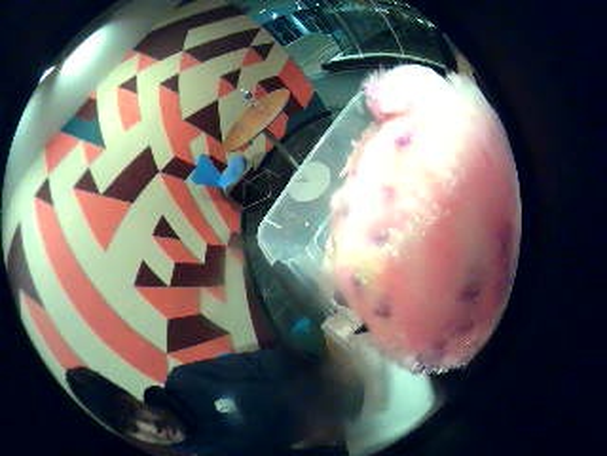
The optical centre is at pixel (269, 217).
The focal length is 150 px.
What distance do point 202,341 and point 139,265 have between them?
0.767 m

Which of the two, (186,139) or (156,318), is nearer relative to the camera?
(156,318)

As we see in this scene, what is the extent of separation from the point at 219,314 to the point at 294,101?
3.068 meters

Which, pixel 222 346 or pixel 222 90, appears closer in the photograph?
pixel 222 346

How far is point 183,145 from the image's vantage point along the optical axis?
167.4 cm

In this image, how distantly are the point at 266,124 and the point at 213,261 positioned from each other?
141.1 centimetres

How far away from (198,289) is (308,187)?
1.352 m

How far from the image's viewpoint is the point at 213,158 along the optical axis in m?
1.994

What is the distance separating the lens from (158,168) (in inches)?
56.21

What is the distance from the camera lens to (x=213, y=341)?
925mm

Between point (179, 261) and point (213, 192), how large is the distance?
1.155m

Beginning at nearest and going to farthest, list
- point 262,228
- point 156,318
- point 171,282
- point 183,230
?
point 262,228 → point 156,318 → point 171,282 → point 183,230

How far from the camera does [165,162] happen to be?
5.009ft

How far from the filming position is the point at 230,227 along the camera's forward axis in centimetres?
204.9

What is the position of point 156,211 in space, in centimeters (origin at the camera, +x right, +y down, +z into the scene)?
(-113.4, -6.3, 125.0)

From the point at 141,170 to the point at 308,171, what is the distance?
1.819m

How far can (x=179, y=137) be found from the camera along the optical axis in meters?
1.610

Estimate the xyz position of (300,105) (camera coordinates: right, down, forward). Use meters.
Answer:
(0.525, -1.895, 2.061)

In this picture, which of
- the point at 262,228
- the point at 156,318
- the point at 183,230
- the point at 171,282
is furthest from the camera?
the point at 183,230

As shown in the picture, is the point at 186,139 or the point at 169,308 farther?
the point at 186,139

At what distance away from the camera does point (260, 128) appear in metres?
0.894

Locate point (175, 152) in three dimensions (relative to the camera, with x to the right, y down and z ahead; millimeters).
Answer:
(-1233, -858, 1627)

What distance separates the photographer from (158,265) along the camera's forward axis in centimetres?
101.7
